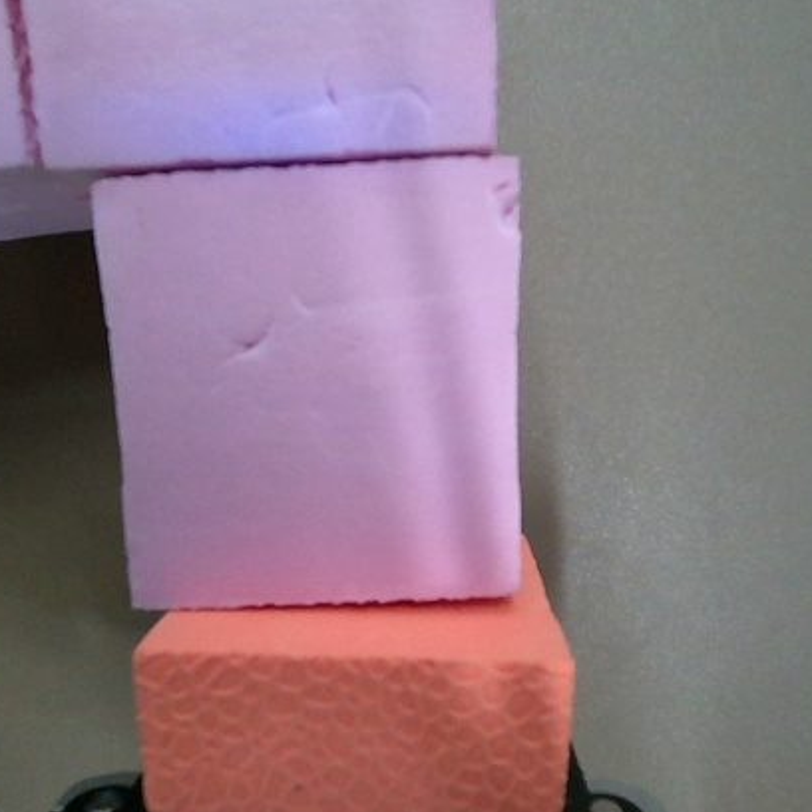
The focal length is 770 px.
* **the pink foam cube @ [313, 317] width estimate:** 56 mm
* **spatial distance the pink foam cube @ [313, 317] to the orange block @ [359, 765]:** 62 mm
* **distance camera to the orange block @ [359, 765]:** 106 mm
